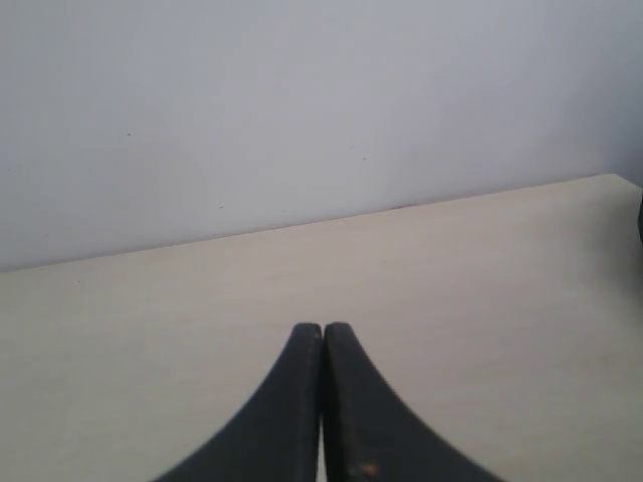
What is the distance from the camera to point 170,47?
0.617 meters

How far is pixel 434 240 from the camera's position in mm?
630

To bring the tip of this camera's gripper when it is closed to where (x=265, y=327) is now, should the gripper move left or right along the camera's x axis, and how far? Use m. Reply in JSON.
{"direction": "left", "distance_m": 0.055}

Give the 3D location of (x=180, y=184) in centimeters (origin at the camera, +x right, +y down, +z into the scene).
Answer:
(-19.8, -5.4, 70.4)

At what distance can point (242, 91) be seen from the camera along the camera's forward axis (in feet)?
2.133

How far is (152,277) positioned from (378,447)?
0.624 metres

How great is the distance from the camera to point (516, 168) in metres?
0.736

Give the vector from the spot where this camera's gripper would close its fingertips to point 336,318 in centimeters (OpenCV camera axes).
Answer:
(1.7, 6.7, 38.6)

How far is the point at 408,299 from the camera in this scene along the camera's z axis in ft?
1.704

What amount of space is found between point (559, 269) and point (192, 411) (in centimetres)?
39.6

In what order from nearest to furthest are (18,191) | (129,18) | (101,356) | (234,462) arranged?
(234,462) → (101,356) → (129,18) → (18,191)

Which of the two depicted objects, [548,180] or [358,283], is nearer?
[358,283]

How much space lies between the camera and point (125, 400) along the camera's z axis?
44.3 cm

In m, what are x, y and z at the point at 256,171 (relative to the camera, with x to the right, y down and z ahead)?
(-0.090, -0.072, 0.705)

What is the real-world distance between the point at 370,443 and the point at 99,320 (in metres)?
0.568

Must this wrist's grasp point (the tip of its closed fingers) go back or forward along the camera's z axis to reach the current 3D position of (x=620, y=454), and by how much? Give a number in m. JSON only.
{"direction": "forward", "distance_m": 0.210}

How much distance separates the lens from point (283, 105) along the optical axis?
66.3cm

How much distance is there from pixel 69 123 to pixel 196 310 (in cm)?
30.9

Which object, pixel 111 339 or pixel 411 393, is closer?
pixel 411 393

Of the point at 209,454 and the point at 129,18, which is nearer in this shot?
the point at 209,454

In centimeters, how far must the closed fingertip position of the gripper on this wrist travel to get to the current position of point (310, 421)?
4.2

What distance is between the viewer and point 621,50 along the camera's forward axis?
66.2 cm

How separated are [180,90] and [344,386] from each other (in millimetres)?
618

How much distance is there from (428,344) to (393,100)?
35.3 cm

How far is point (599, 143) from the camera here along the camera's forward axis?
726 mm

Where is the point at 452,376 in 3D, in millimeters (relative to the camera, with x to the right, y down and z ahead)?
(110, 128, 414)

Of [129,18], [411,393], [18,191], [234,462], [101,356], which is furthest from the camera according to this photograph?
[18,191]
